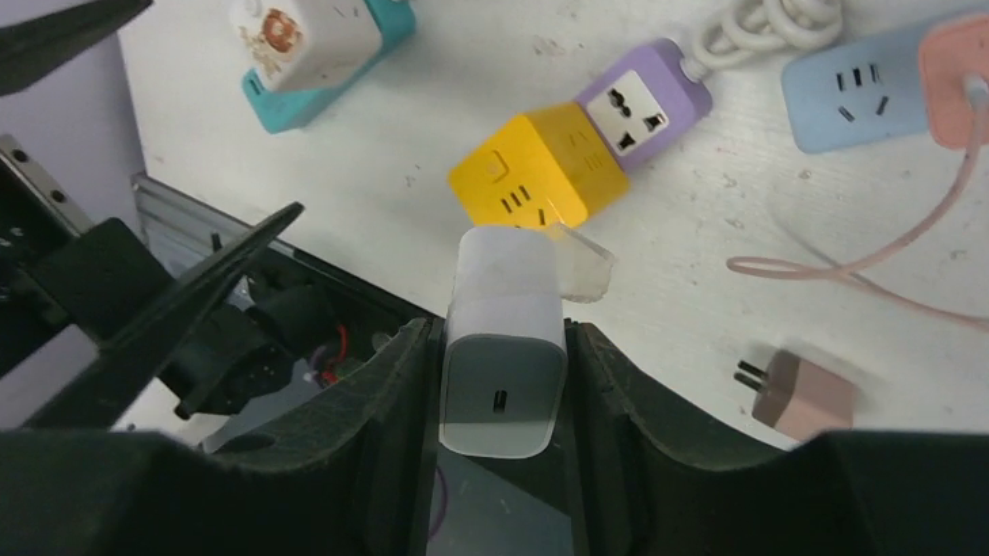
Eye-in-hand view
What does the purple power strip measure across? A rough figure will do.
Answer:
5 centimetres.
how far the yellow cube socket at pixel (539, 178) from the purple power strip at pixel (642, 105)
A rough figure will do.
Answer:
7 centimetres.
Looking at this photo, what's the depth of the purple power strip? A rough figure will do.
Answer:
30 centimetres.
